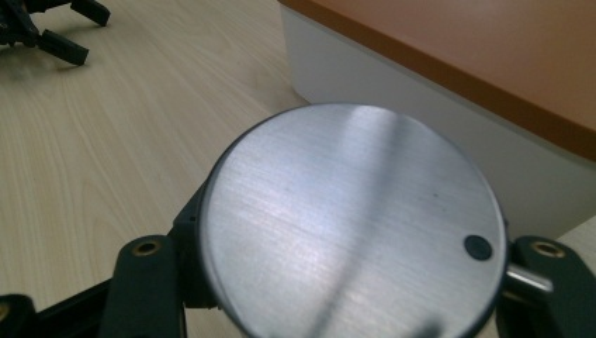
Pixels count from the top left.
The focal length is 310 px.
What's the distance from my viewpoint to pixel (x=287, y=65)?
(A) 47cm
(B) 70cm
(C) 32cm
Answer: C
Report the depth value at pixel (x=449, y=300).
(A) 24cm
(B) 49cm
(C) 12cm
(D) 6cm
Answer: D
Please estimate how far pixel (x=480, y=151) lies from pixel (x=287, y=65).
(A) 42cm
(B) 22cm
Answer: B
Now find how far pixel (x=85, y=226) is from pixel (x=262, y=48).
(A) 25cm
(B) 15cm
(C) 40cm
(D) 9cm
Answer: A
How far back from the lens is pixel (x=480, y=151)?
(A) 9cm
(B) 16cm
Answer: B
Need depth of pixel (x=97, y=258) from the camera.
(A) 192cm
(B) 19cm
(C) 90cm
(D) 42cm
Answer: B
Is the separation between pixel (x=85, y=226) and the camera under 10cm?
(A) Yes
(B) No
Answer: B
